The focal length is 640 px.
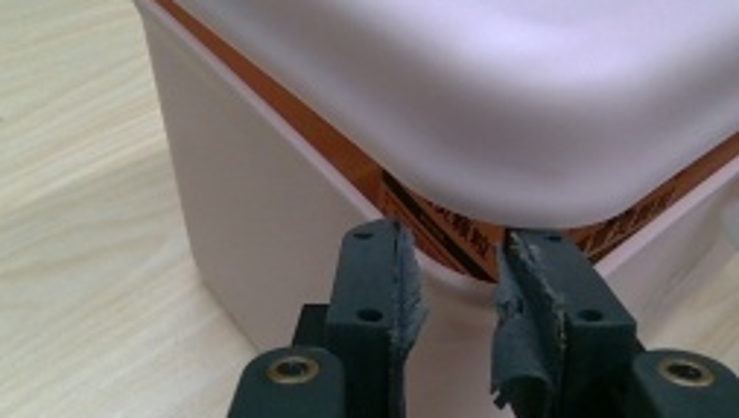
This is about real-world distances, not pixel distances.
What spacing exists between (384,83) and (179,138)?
0.123 m

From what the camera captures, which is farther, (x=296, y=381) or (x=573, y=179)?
(x=573, y=179)

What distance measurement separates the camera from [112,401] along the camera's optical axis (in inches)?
8.75

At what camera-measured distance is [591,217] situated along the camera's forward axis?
0.320ft

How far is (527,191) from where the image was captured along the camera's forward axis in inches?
3.72

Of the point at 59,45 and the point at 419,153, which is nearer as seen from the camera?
the point at 419,153

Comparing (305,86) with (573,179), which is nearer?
(573,179)

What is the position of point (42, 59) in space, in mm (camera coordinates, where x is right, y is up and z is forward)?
(-181, 82, 365)

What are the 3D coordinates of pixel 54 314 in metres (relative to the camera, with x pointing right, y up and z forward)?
(-0.121, -0.041, 0.246)

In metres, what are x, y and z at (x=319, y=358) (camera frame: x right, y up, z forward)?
(-0.006, -0.017, 0.071)

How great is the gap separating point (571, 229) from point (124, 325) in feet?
0.646

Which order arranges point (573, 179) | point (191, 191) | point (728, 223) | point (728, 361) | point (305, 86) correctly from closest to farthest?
point (573, 179) < point (305, 86) < point (728, 223) < point (191, 191) < point (728, 361)

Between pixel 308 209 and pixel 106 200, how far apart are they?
7.12 inches

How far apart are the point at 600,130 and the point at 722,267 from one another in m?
0.226

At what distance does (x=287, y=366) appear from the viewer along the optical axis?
7.1 centimetres

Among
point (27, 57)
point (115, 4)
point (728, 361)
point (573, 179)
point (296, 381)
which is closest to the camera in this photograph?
point (296, 381)

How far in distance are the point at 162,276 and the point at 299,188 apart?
14.3 cm

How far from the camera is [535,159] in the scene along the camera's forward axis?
0.092 metres

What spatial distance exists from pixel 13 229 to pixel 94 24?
16.9cm

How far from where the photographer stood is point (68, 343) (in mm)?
238

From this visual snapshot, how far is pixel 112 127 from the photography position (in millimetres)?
329

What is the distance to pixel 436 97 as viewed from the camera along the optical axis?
9.4cm

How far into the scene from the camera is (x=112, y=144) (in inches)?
12.57
